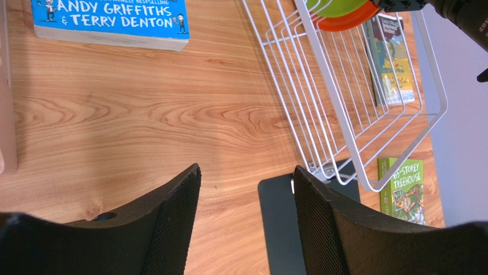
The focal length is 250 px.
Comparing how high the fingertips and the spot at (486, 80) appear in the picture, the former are lower.
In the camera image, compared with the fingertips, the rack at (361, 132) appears higher.
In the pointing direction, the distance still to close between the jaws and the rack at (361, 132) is 23.1 cm.
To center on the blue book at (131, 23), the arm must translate left.
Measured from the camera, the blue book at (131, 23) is 23.5 cm away.
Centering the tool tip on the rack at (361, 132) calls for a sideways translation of 21.5 cm right.
